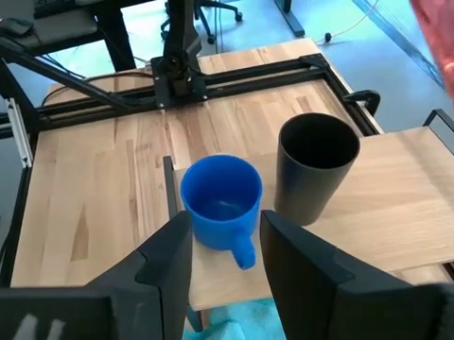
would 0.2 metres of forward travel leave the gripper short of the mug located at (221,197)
Yes
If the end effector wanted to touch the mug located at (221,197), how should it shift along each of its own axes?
Right: 0.016 metres; down: 0.115 metres; forward: 0.261 metres
